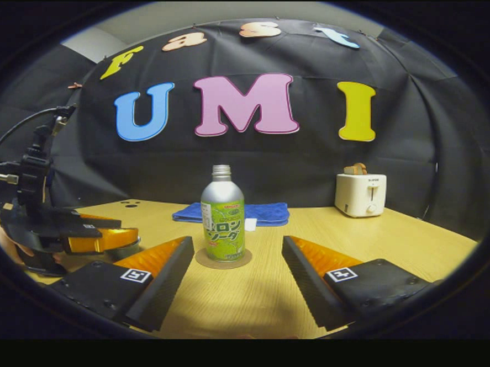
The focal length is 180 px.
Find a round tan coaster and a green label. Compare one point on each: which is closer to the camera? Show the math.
Round tan coaster: at (203, 259), depth ~ 27.3 cm
Green label: at (222, 213), depth ~ 23.5 cm
Compare the depths: 23.5 < 27.3
Closer: green label
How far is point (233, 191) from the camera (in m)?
0.244
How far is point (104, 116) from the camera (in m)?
0.619
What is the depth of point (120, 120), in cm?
61.2
